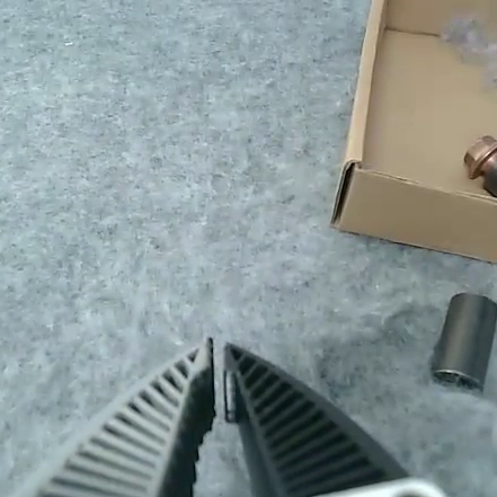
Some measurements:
Question: What's nearer the camera in this picture, the loose sleeve at (463,342) or the grey bench at (81,169)? Reply in plain English.
Answer: Measured from the camera, the closer of the loose sleeve at (463,342) and the grey bench at (81,169) is the loose sleeve.

Question: How long is the loose sleeve at (463,342) from one end to the other? Reply in plain English.
Answer: Physically, the loose sleeve at (463,342) is about 0.033 metres in length.

